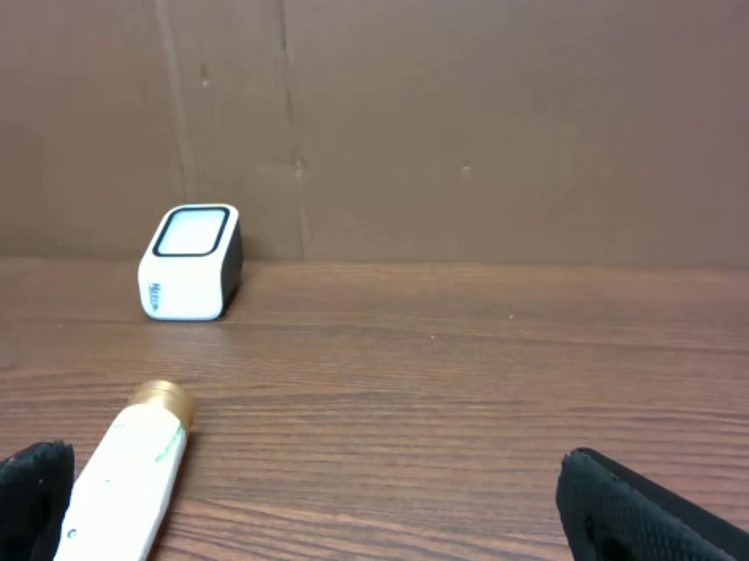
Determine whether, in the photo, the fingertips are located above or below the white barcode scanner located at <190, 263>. below
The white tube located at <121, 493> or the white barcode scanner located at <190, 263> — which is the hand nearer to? white tube
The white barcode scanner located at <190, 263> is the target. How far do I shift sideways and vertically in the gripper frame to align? left 129 mm, down 128 mm
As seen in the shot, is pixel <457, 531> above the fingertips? no
